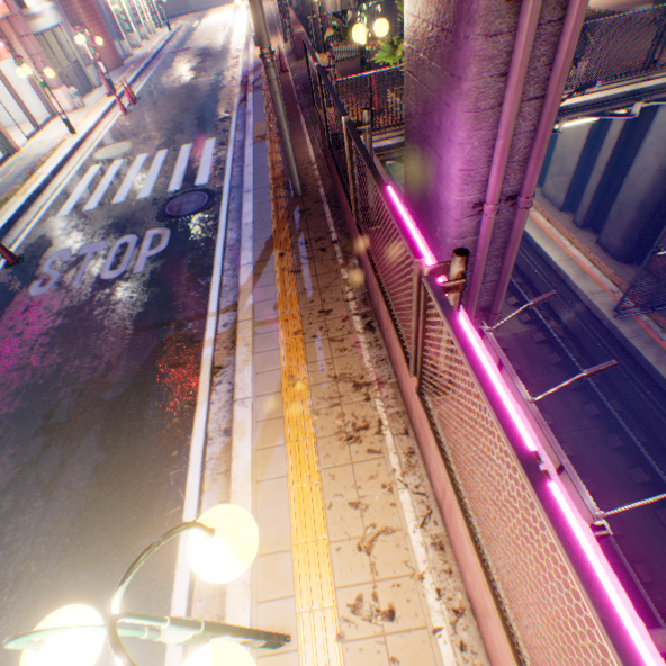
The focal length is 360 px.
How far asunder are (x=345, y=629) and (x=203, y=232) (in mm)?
7148

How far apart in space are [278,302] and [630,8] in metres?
16.4

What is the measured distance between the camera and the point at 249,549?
1.39 metres

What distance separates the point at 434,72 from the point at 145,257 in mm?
6098

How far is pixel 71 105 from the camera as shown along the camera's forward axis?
1563cm

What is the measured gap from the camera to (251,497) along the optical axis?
3549 millimetres

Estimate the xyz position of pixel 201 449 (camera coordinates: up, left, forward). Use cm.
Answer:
(-138, 156, 421)

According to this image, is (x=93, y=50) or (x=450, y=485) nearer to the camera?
(x=450, y=485)

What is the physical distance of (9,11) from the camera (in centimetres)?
1324

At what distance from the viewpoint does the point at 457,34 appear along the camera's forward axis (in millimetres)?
4599

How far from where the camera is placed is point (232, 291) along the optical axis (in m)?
6.09

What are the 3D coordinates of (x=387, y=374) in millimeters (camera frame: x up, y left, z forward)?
(-488, -640, 4269)

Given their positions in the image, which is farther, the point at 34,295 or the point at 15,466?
the point at 34,295

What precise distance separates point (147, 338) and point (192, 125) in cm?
1031

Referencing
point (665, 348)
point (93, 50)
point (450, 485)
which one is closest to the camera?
point (450, 485)

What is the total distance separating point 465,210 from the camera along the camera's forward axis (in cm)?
603

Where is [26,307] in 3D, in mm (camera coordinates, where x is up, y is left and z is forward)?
(478, 5831, 6698)

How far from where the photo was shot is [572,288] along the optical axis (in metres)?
13.2

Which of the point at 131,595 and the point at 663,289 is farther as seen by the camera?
the point at 663,289

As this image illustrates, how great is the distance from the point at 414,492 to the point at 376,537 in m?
0.53

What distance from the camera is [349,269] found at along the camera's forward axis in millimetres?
5693

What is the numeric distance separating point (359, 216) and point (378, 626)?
12.9 ft

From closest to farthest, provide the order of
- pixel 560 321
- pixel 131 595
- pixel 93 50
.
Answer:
pixel 131 595, pixel 560 321, pixel 93 50
